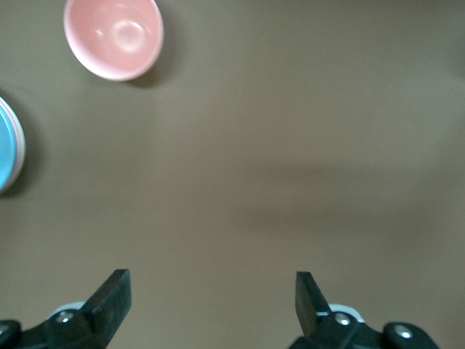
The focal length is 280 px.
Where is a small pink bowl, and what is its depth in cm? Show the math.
Pixel: (113, 35)
Edge pixels: (67, 40), (162, 40)
Size in pixels = 162 - 67 = 95 px
Actual size ≈ 13.7 cm
Distance from the camera = focal length * actual size / size in pixels = 280 * 13.7 / 95 = 40.4 cm
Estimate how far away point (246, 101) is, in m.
0.458
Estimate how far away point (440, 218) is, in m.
0.496
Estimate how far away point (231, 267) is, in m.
0.523
